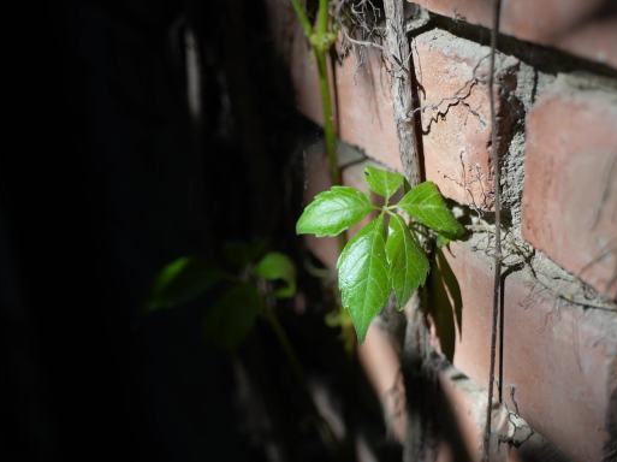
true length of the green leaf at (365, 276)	5.1 centimetres.
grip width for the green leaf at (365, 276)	2.2 centimetres.
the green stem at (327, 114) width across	0.4 centimetres.
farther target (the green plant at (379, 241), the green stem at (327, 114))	The green stem.
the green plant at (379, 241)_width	7.5 centimetres.
